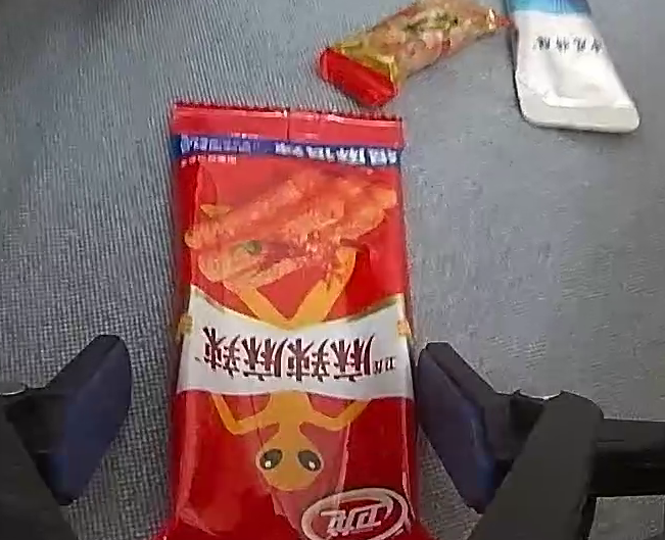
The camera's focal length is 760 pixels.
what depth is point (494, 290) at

19.7cm or so.

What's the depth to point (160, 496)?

Looks like 15.5cm.

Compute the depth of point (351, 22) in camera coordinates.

The depth is 24.7cm.

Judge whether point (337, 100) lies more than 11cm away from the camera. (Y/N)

Y

